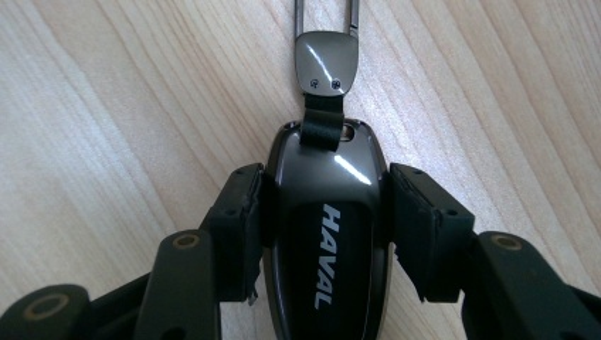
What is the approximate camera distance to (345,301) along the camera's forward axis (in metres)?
0.086

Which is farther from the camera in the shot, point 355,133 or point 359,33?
point 359,33

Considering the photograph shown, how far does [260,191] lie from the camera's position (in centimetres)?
8.4

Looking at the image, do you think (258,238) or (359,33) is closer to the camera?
(258,238)

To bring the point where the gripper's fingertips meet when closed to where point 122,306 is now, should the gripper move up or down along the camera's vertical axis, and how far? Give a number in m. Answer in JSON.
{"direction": "down", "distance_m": 0.021}

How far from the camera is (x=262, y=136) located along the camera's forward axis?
110mm

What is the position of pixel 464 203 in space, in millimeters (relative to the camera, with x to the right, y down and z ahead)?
(61, 12, 114)

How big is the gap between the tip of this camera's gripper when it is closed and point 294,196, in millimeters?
32

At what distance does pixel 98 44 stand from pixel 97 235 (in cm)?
6.9

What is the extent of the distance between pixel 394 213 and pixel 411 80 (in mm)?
51

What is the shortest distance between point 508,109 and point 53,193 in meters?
0.168

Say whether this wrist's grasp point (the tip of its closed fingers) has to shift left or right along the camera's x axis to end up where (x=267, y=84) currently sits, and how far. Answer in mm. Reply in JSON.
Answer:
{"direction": "left", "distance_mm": 20}

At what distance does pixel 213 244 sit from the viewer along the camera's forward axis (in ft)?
0.219

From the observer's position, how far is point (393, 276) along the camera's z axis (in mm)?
116

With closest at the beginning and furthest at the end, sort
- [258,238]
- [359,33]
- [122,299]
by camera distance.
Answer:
[122,299] → [258,238] → [359,33]

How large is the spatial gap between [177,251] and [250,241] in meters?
0.017

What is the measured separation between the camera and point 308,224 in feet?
0.272

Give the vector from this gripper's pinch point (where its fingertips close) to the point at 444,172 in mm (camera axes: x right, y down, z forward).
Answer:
(44, -6, 0)

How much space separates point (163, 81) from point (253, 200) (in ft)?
0.200

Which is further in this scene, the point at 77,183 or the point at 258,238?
the point at 77,183

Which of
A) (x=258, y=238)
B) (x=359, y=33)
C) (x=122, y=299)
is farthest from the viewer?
(x=359, y=33)

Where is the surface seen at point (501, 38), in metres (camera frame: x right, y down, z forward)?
(0.071, -0.046, 0.108)

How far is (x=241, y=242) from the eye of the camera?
7.0 cm

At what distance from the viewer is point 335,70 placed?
8.6 cm

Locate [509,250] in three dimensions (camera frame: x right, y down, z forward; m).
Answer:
(0.043, 0.016, 0.062)

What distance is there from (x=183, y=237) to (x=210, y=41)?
0.072 metres

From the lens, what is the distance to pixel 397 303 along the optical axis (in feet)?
0.383
